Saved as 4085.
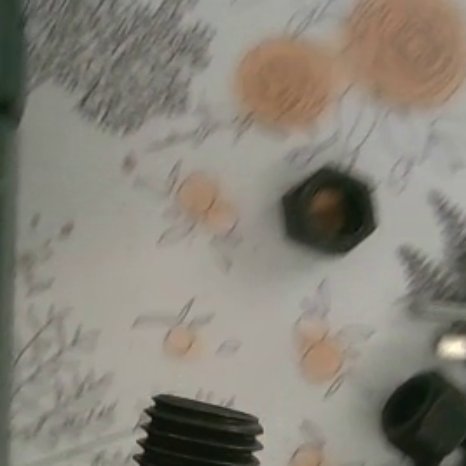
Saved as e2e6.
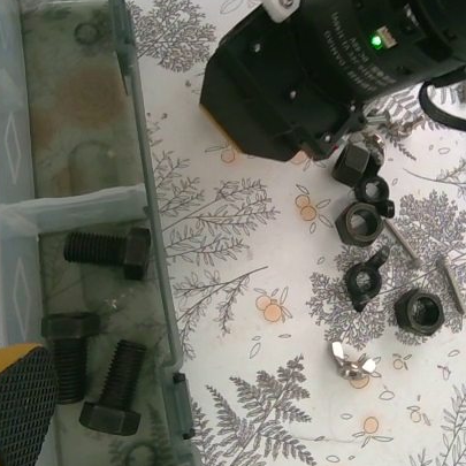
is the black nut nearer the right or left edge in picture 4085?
right
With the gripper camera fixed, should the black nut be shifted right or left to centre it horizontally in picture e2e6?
left
